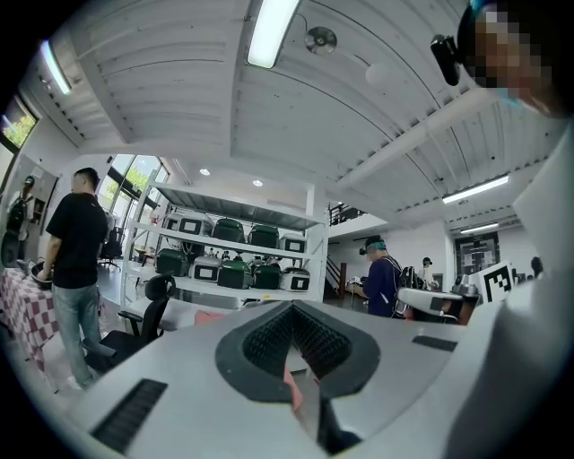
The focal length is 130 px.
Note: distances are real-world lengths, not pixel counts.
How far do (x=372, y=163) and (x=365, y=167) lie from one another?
12.9 centimetres

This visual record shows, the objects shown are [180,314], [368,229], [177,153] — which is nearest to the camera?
[180,314]

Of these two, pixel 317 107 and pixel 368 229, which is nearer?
pixel 317 107

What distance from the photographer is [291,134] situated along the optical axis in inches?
59.33

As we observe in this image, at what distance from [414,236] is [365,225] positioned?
1517mm

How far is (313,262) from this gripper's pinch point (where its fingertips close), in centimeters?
171.7

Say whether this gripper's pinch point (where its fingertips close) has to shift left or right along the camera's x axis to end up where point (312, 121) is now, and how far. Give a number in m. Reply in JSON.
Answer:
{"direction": "right", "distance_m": 0.258}

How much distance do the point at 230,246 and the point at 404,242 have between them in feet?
14.825

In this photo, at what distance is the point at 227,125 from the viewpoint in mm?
1214

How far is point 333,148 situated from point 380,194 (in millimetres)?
1519

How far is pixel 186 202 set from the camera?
1.390m

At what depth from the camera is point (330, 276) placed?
4.697 meters

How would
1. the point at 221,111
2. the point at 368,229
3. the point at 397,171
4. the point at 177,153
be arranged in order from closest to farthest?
the point at 221,111 → the point at 177,153 → the point at 397,171 → the point at 368,229

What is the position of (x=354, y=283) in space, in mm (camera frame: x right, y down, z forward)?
(687, 557, 1294)

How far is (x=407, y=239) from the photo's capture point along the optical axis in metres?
3.236

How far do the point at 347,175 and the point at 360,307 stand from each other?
11.336 feet

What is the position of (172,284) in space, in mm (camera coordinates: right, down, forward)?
(-769, 355, 696)

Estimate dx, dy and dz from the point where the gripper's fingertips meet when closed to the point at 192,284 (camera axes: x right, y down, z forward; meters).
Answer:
(-0.823, 0.399, 0.844)

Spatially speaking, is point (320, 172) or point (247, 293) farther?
point (320, 172)

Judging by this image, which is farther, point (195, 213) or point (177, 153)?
point (177, 153)

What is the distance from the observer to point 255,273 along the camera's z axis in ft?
4.401

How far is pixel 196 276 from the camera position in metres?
1.137

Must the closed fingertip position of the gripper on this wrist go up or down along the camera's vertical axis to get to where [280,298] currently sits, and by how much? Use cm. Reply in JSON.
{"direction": "down", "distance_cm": 57.1}

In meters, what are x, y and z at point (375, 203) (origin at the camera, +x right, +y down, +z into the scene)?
(1.866, -0.607, 2.628)

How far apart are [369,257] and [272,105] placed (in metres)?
1.940

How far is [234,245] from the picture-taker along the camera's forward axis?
1111 mm

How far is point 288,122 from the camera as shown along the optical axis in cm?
134.9
